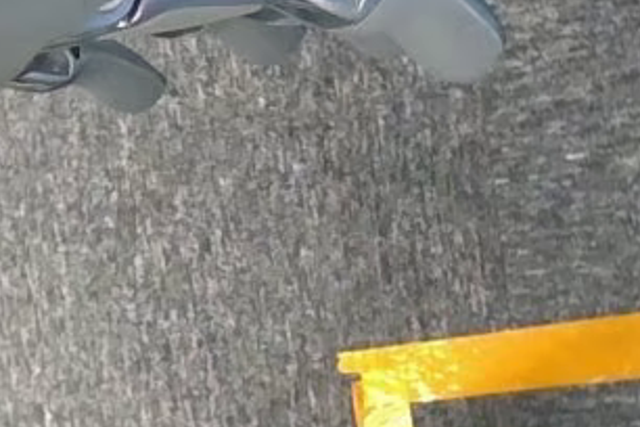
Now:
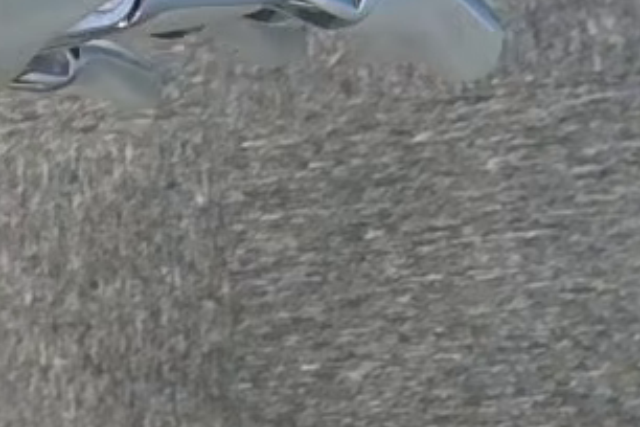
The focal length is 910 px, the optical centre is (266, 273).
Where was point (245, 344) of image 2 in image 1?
[500, 134]
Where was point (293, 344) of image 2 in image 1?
[557, 131]
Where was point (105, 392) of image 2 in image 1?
[348, 196]
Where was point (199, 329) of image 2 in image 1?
[448, 121]
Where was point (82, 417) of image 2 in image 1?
[326, 223]
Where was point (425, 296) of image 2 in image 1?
out of view
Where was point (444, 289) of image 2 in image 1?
out of view
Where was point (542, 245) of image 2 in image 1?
out of view
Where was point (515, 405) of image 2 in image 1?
out of view
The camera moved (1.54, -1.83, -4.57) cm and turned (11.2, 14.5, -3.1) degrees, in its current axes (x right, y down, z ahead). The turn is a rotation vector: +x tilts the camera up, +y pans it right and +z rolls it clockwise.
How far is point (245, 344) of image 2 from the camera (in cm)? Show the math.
Match in image 1: (500, 134)
Lens distortion: small
Without the rotation = (500, 134) rotated by (-11.2, -14.5, 3.1) degrees = (265, 322)
Parallax in y = 322 − 344 = -22 px
Pixels from centre = 322 − 273 = 49 px
Depth = (focal length × move down − pixels from centre × move ahead) ÷ parallax = (910 × (-1.83) − 49 × (-4.57)) ÷ (-22) = (-1665.3 − (-223.93)) ÷ (-22) = -1441.37 ÷ (-22) = 65.5 cm
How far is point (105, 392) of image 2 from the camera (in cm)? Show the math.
Match in image 1: (348, 196)
Lens distortion: small
Without the rotation = (348, 196) rotated by (-11.2, -14.5, 3.1) degrees = (115, 374)
Parallax in y = 374 − 392 = -18 px
Pixels from centre = 374 − 273 = 101 px
Depth = (focal length × move down − pixels from centre × move ahead) ÷ parallax = (910 × (-1.83) − 101 × (-4.57)) ÷ (-18) = (-1665.3 − (-461.57)) ÷ (-18) = -1203.73 ÷ (-18) = 66.9 cm
